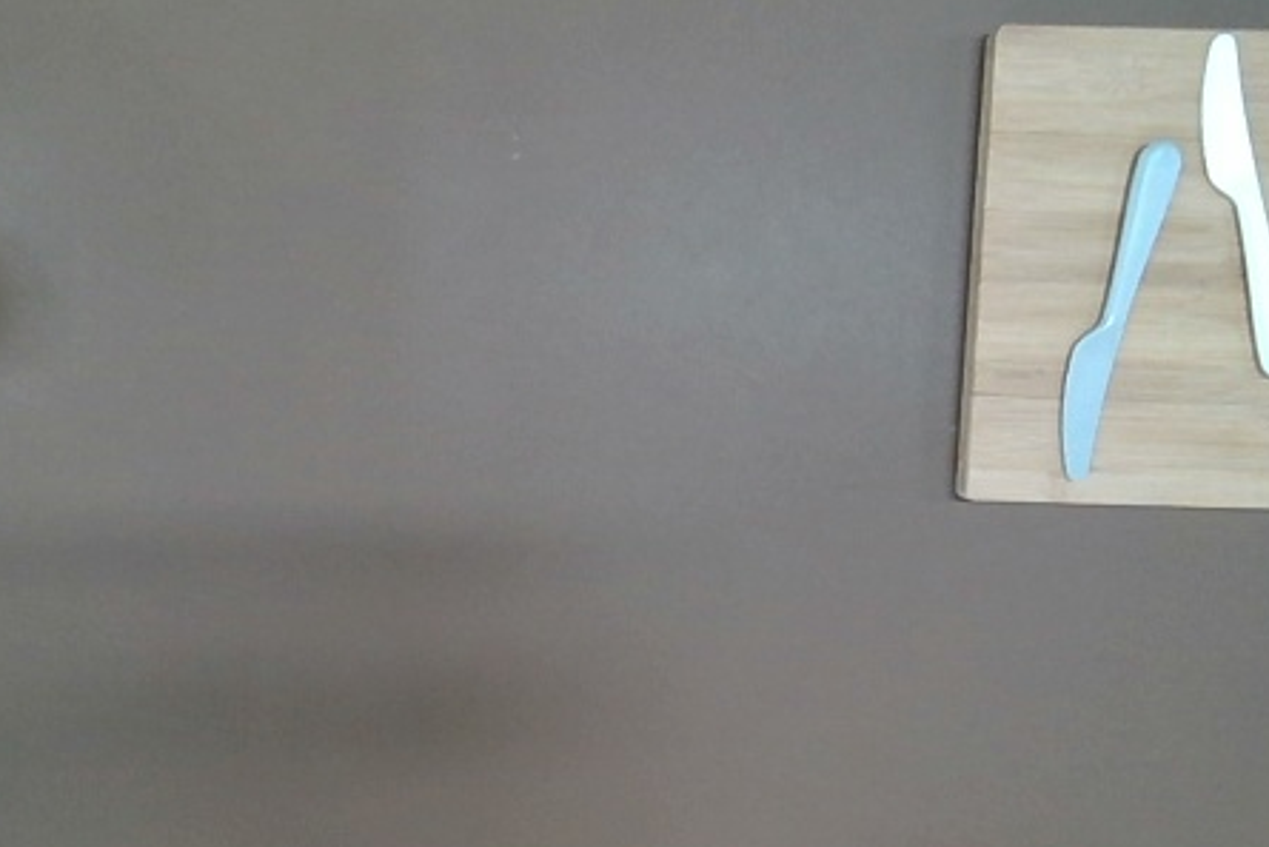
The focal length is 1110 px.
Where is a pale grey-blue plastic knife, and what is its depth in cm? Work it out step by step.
Location: (1159, 161)
Endpoints: (1064, 464), (1162, 139)
Apparent size = sqrt((1162 - 1064)**2 + (464 - 139)**2) = 339 px
Physical size ~ 17.2 cm
Depth = focal length * physical size / apparent size = 1110 * 17.2 / 339 = 56.3 cm
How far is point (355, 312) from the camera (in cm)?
58.0
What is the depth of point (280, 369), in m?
0.58
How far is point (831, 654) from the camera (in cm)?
60.2
